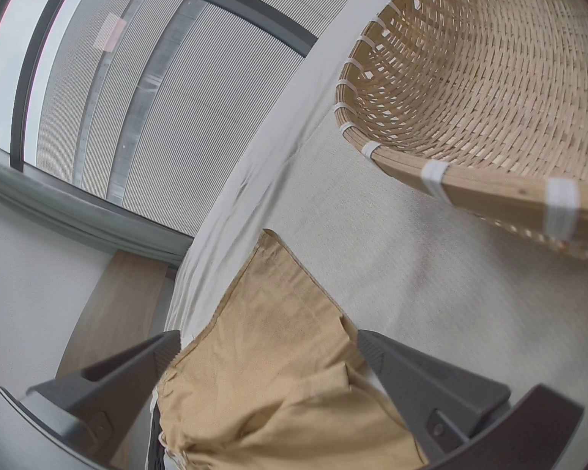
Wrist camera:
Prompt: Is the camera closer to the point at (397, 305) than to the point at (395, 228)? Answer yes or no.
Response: yes

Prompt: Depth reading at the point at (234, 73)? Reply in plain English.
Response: Looking through the camera, the point at (234, 73) is about 75.2 centimetres away.

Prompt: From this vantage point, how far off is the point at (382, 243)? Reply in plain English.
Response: From the lens, the point at (382, 243) is about 14.4 centimetres away.

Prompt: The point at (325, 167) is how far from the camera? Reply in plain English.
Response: Relative to the camera, the point at (325, 167) sits at a depth of 25.0 centimetres.

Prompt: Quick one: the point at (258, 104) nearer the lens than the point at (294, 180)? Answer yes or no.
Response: no

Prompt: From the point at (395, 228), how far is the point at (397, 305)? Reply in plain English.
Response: The segment joining the point at (395, 228) and the point at (397, 305) has a length of 5.5 centimetres.

